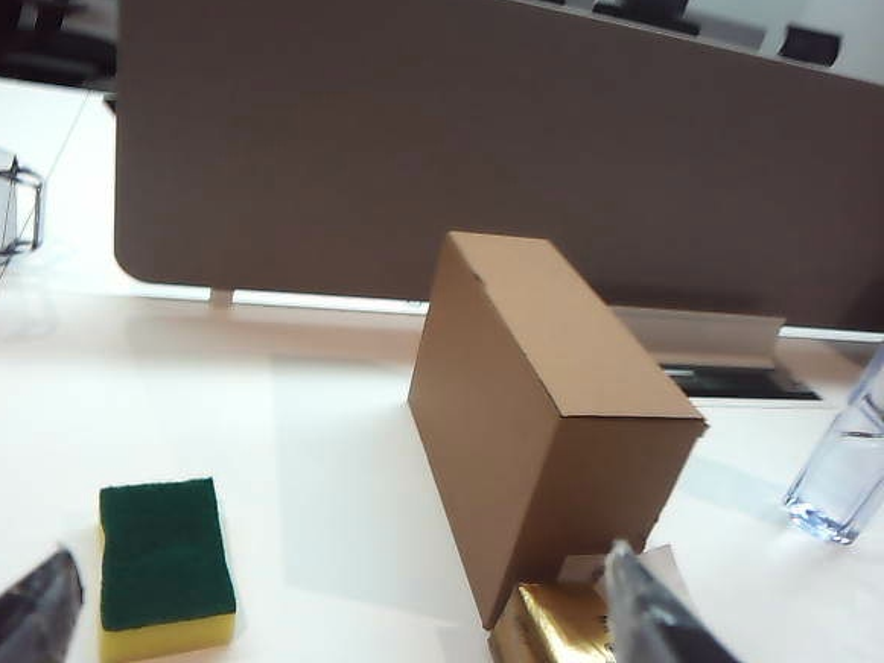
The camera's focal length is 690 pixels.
Toward which side of the frame must the sponge be moved to get to the brown cardboard box at pixel (557, 434)? Choose left or right.
1) left 2) right
2
To reach the sponge, which vertical direction in the picture must the brown cardboard box at pixel (557, 434) travel?
1) down 2) up
1
